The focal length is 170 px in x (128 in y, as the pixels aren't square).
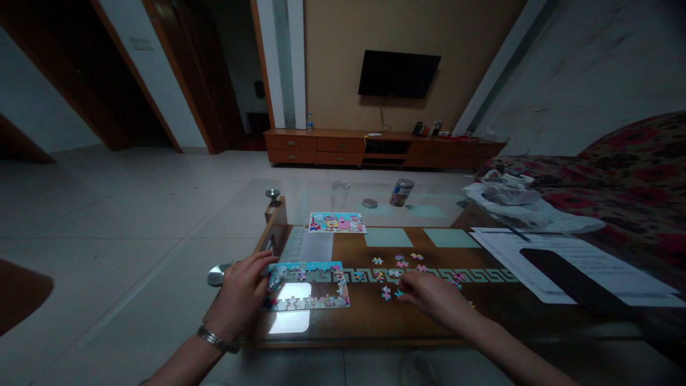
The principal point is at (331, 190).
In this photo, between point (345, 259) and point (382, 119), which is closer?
point (345, 259)

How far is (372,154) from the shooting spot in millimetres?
1732

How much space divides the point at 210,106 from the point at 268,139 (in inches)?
40.98

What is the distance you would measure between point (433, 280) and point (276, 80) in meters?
2.07

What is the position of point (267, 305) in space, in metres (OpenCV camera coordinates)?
(-0.108, 0.257, 0.282)

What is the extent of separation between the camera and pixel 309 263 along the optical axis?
0.36 metres

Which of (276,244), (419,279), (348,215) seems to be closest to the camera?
(419,279)

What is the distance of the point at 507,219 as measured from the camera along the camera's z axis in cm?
56.3

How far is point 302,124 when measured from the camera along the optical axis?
177.1cm

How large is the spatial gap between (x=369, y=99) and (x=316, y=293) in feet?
6.64

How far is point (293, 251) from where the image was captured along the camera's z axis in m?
0.72

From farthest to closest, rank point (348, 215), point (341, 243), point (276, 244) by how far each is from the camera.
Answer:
point (341, 243), point (276, 244), point (348, 215)

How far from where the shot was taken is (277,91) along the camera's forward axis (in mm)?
1564

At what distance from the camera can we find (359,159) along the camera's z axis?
174.5cm

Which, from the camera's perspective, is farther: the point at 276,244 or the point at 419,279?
the point at 276,244

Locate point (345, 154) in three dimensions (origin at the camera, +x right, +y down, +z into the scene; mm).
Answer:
(139, -486, 1694)

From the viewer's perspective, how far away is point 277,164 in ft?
6.06

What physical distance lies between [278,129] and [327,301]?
196.3cm

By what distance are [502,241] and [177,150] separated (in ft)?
9.32

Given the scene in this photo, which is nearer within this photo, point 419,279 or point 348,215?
point 419,279

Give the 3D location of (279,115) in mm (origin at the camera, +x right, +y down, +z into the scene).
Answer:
(-534, -1023, 1714)

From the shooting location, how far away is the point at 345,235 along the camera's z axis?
82.9cm

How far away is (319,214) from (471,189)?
0.63 metres
